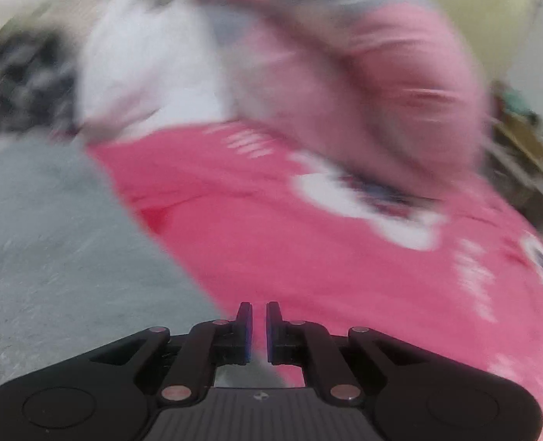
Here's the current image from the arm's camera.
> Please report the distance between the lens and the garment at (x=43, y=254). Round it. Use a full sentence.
By my estimate, the garment at (x=43, y=254) is 9 in from the camera.
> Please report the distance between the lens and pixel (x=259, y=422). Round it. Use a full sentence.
By my estimate, pixel (x=259, y=422) is 2 in from the camera.
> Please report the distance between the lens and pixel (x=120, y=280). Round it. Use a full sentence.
By my estimate, pixel (x=120, y=280) is 10 in from the camera.
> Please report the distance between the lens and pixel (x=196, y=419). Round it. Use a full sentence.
By my estimate, pixel (x=196, y=419) is 2 in from the camera.
